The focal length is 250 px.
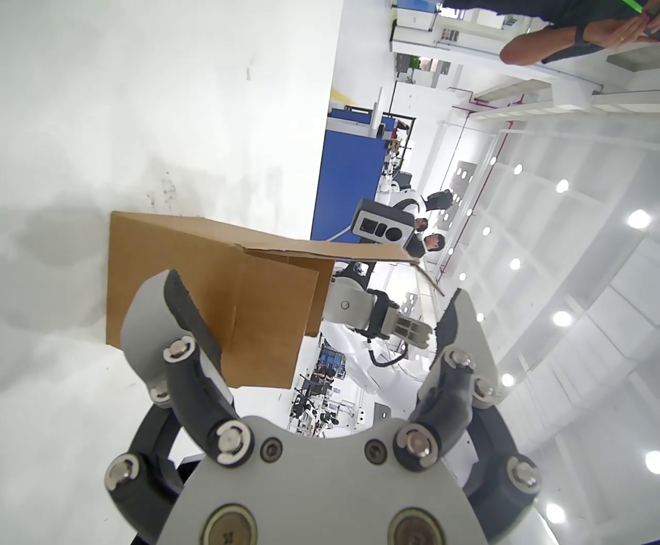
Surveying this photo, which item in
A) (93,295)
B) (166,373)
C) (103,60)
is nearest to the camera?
(166,373)

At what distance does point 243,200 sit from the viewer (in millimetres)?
257

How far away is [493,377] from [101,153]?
195mm

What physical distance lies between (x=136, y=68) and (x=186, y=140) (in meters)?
0.049

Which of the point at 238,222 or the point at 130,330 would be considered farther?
the point at 238,222

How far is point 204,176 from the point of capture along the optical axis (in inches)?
7.57

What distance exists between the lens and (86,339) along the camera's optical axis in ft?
0.426

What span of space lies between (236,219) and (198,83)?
11.9 cm

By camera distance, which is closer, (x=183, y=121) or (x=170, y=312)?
(x=170, y=312)

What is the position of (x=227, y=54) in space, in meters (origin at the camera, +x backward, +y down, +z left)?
(-0.175, -0.168, 0.071)

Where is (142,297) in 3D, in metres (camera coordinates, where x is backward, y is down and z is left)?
(-0.088, 0.007, 0.065)

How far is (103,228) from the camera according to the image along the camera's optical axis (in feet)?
0.410

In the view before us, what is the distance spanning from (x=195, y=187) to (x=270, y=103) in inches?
5.67

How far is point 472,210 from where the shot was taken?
21.984 ft

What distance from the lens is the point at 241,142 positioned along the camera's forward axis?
0.743 feet

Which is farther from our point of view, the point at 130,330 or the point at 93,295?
the point at 93,295

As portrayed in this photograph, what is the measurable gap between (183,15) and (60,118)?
0.327ft

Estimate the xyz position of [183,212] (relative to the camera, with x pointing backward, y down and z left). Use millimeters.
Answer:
(-180, -49, 102)

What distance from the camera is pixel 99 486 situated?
0.512 ft

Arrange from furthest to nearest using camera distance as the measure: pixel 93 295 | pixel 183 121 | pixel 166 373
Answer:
pixel 183 121
pixel 93 295
pixel 166 373

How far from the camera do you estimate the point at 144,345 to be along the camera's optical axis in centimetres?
8.0

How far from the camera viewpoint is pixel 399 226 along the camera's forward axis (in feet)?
0.859
